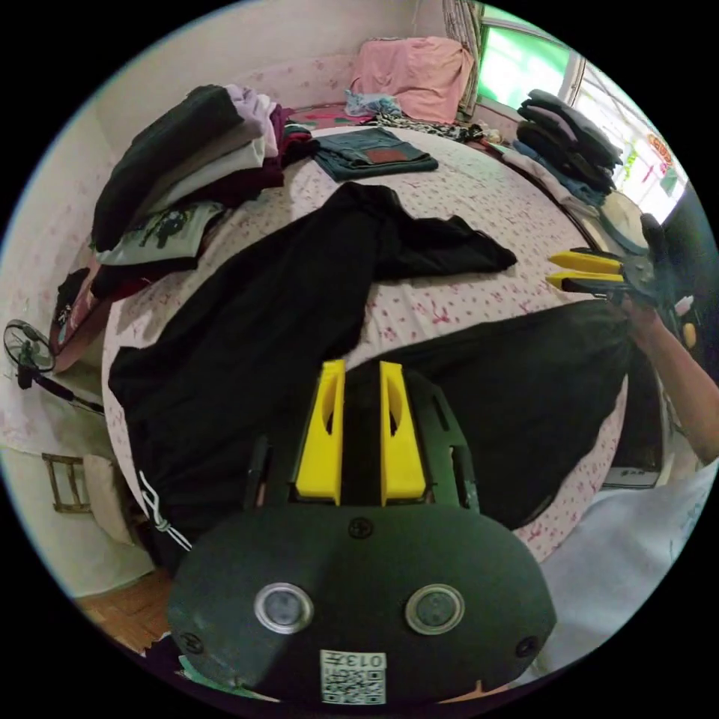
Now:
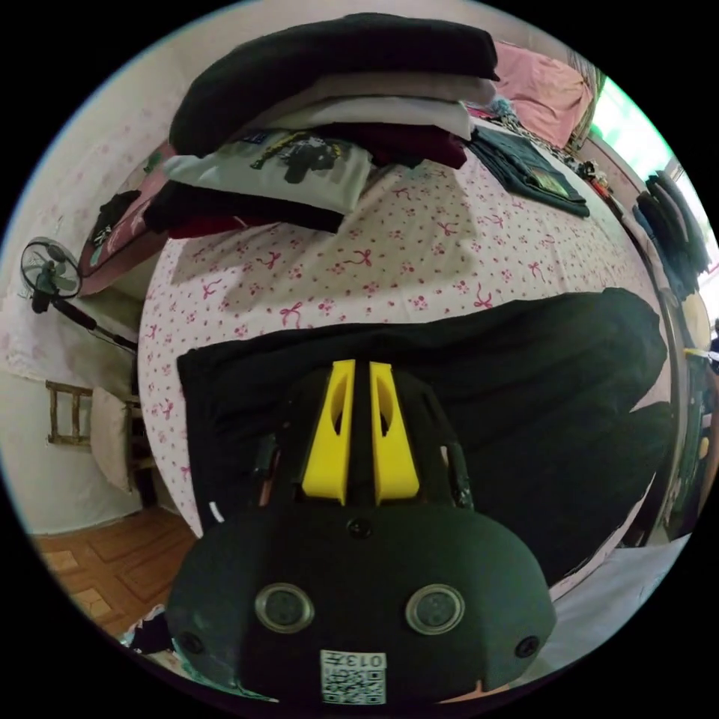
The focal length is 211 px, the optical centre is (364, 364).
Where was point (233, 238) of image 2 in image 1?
[147, 292]
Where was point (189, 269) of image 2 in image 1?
[125, 320]
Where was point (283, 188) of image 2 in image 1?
[157, 253]
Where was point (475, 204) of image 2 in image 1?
[299, 206]
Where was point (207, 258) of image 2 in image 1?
[134, 310]
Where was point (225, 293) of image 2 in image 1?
[144, 330]
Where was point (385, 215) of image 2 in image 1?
[229, 245]
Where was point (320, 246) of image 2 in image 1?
[189, 280]
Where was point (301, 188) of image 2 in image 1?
[166, 249]
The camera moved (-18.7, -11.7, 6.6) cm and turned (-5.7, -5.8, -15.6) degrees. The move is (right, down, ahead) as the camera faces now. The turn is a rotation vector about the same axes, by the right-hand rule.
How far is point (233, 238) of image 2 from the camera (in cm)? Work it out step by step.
Same point in image 1: (147, 292)
Lens distortion: too large to triangulate
Estimated depth: about 26.5 cm
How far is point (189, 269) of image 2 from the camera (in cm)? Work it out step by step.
Same point in image 1: (125, 320)
Lens distortion: too large to triangulate
Estimated depth: about 26.2 cm
